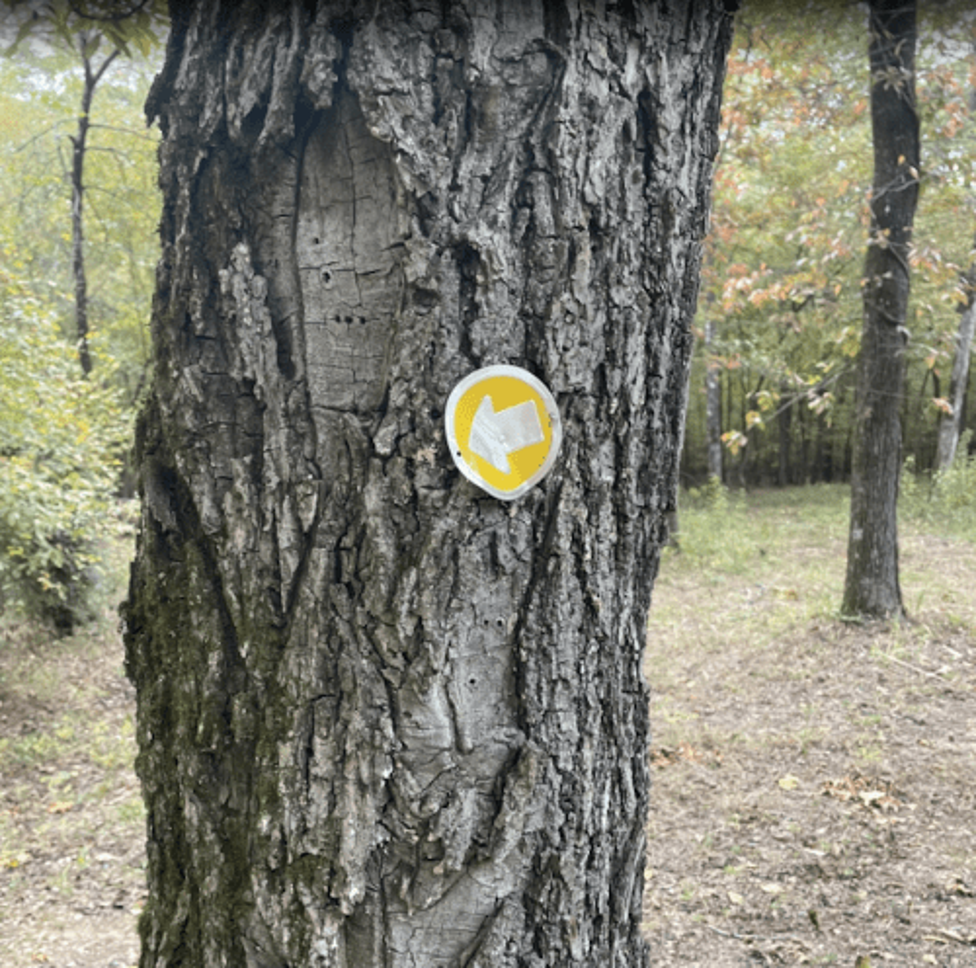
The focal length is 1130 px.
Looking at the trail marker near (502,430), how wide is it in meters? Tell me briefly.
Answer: 0.086 m
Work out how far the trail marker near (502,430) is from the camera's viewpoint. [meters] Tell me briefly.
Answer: Approximately 0.855 m.
